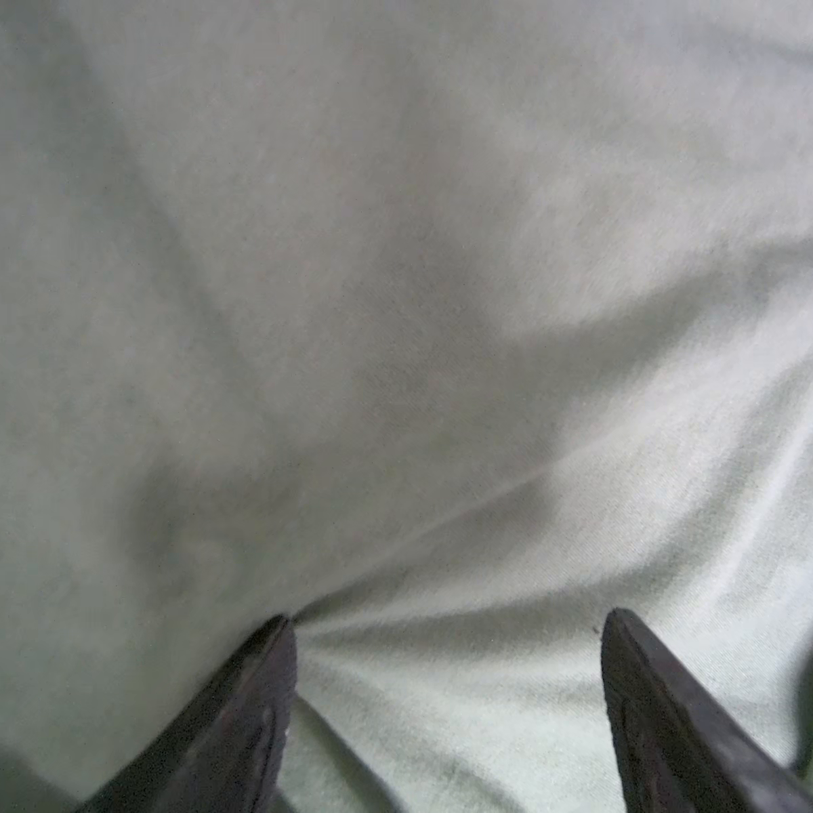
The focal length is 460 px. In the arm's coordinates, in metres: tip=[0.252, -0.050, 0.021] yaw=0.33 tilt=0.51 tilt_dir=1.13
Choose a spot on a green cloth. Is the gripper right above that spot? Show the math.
Green cloth: pixel (434, 282)
Where the gripper would land: (419, 608)
Error right in the image ~ 0.002 m
Error up in the image ~ 0.072 m
Image right, in the arm's axes = (cos(yaw), sin(yaw)) = (cos(0.33), sin(0.33)) = (0.946, 0.324)
Image up, in the arm's axes = (-sin(yaw), cos(yaw)) = (-0.324, 0.946)
Move = error right * image right + error up * image up = 0.002 * (0.946, 0.324) + 0.072 * (-0.324, 0.946) = (-0.021, 0.069) m
Goal = tip + move = (0.252, -0.050) + (-0.021, 0.069) = (0.231, 0.019) m
Distance to move = sqrt((-0.021)**2 + 0.069**2) = 0.072 m
Lined up (within 0.02 m)? 0.072 >= 0.02, so no
